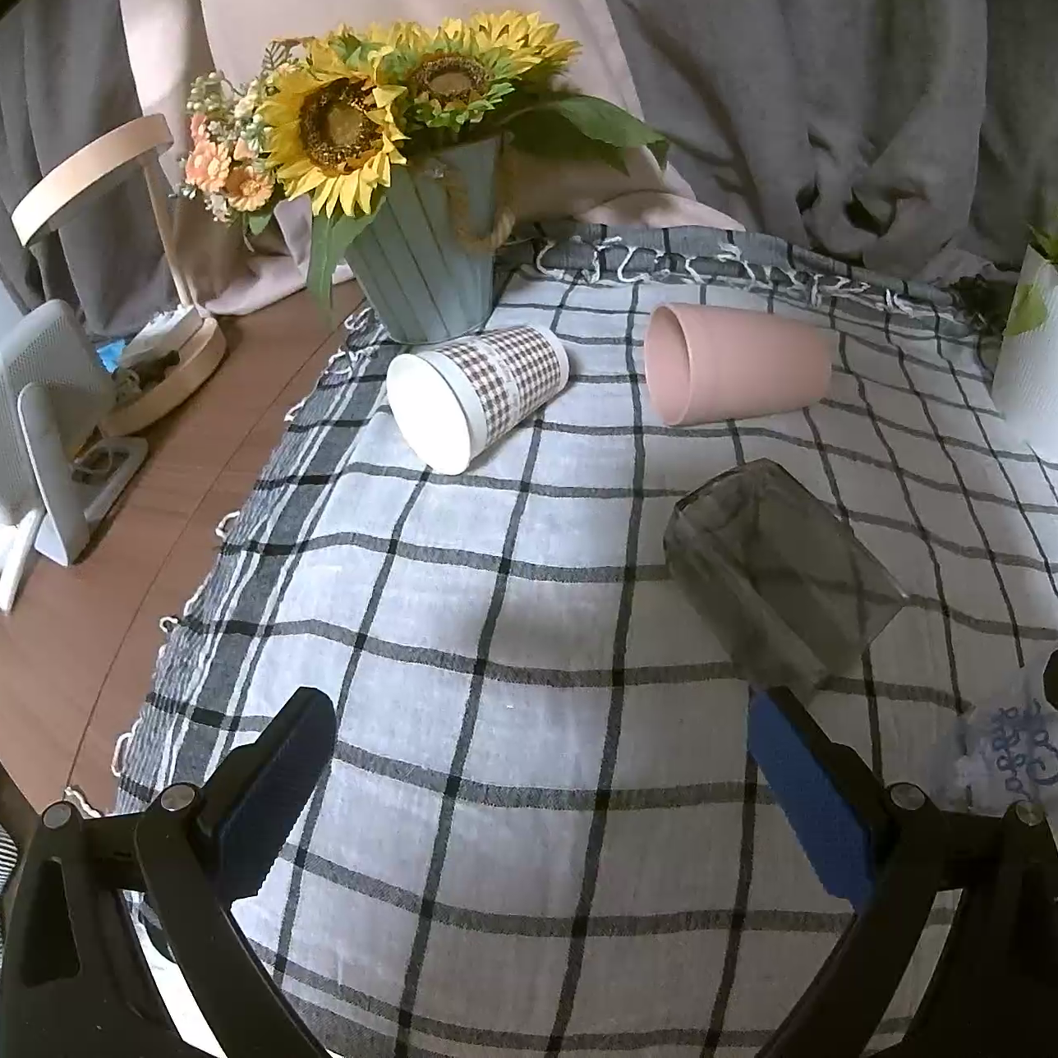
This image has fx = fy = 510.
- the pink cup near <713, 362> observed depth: 247 millimetres.
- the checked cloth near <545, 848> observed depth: 170 millimetres.
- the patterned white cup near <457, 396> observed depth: 243 millimetres.
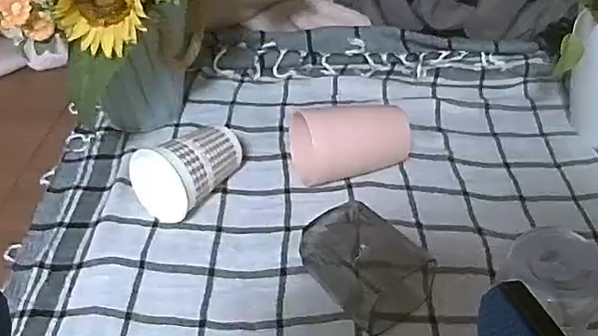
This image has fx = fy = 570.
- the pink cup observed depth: 519 millimetres.
